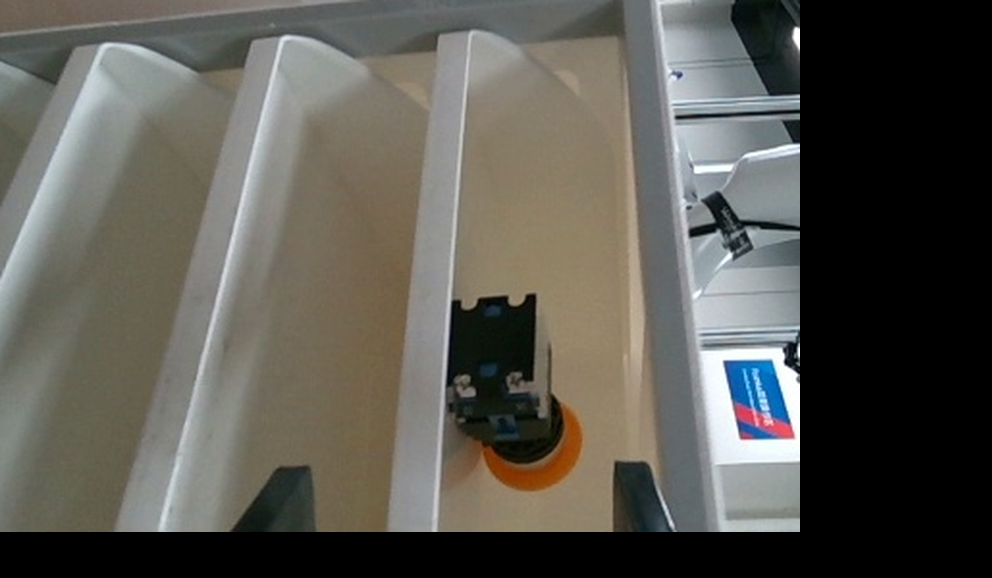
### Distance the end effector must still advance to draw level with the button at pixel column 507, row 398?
6 centimeters.

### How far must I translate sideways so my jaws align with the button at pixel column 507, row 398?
Right by 1 centimeter.

